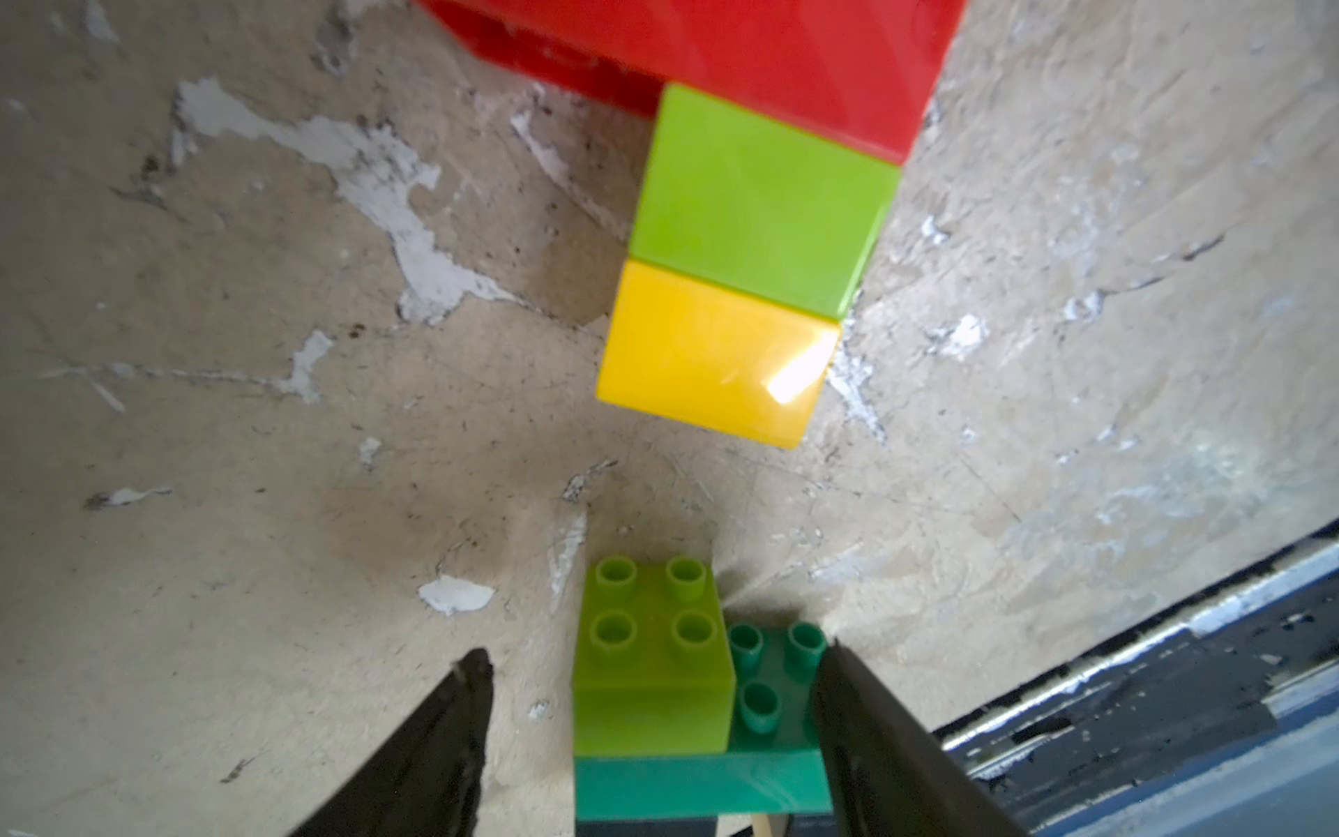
width of the lime brick at 651,695 in scene: 3.1 centimeters.
the dark green body brick at 775,674 vs the lime brick at 651,695 farther: The dark green body brick.
the table at 218,363 distance from lens: 9.5 centimeters.
